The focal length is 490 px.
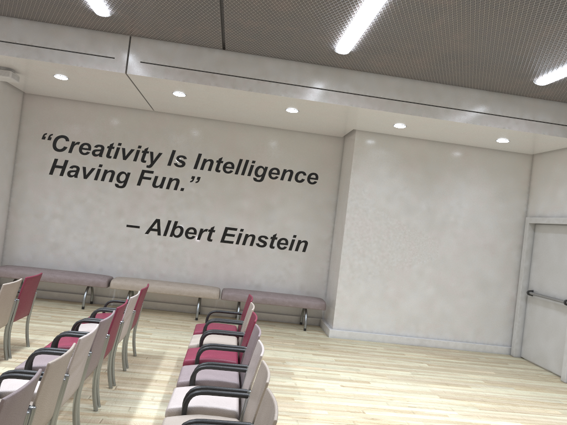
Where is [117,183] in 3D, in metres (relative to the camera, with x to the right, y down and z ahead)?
(-2.94, -0.52, 8.71)

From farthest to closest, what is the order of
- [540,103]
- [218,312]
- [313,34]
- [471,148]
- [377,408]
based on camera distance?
[471,148], [540,103], [218,312], [313,34], [377,408]

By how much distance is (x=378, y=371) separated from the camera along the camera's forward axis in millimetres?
6514

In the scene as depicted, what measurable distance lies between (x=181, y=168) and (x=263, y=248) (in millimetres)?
2079

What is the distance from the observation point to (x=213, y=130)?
29.2 ft

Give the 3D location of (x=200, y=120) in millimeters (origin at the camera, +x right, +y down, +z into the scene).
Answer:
(-1505, -1673, 8867)

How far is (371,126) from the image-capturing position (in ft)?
25.7

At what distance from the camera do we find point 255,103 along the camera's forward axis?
23.7 feet

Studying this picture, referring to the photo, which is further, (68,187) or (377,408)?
(68,187)

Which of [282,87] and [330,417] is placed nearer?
[330,417]

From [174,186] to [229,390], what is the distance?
19.5 ft

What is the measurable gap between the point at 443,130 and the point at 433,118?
0.78m

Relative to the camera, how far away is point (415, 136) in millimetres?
8247

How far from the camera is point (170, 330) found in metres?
7.36

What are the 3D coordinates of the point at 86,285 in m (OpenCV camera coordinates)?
(-3.24, 1.20, 8.09)

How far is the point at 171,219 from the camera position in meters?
8.81

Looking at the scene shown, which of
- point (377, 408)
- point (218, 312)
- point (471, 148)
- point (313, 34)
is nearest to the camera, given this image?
point (377, 408)

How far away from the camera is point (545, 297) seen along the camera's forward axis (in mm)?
7788

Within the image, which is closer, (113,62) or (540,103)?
(113,62)

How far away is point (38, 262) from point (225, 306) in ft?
11.0

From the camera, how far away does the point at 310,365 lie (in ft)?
21.0

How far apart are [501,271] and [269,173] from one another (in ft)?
14.6

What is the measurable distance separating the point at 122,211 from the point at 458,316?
6156 mm
